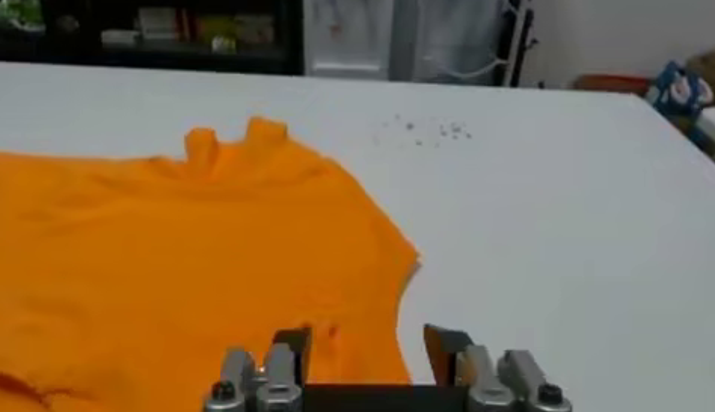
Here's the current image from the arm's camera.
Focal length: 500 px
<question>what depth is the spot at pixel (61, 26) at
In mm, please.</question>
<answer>About 1346 mm.</answer>
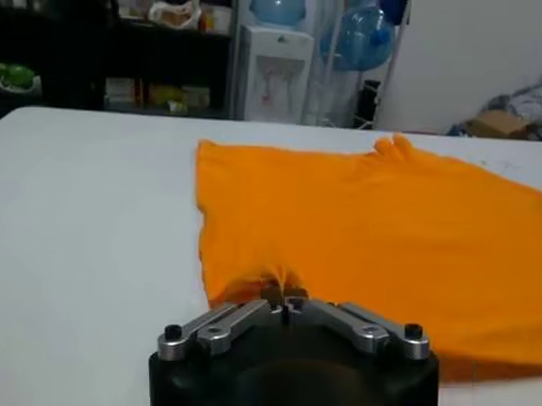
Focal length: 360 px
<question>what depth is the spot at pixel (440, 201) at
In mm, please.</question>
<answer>About 515 mm.</answer>
